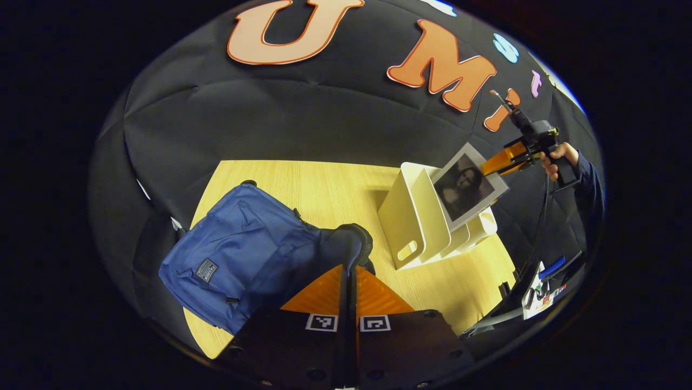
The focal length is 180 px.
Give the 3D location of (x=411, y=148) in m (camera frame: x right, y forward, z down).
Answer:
(0.248, 0.596, -0.213)

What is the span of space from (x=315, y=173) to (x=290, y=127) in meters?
0.20

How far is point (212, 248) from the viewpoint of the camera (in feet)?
0.75

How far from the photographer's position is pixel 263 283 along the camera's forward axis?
0.24 m

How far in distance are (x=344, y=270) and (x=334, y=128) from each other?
1.545ft

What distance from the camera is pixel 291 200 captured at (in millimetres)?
479

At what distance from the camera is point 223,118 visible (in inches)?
13.86

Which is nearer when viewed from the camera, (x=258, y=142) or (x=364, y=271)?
(x=364, y=271)

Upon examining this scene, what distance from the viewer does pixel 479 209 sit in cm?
29.9

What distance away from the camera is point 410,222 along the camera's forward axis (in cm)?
35.9

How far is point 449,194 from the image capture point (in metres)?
0.39

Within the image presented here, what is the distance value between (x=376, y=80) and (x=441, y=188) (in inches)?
14.49

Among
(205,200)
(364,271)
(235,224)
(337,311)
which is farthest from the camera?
(205,200)

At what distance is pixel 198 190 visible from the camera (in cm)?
47.6

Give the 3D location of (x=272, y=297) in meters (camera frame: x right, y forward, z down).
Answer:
(-0.122, 0.227, 0.190)

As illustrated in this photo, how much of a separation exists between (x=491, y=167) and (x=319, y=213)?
0.46 metres

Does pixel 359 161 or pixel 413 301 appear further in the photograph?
pixel 359 161
